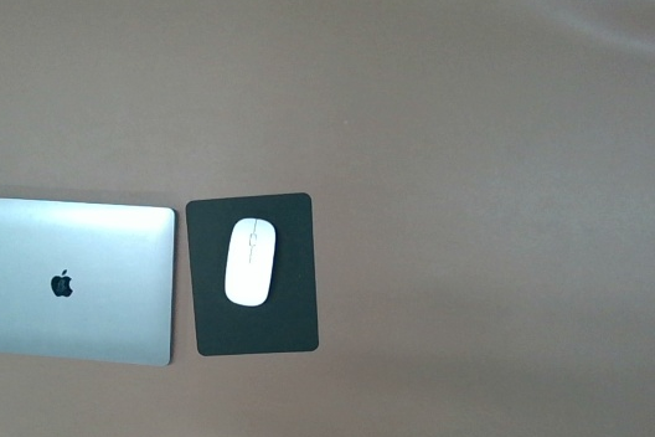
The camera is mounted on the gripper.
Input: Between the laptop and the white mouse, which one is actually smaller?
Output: white mouse
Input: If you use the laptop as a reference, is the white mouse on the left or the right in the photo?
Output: right
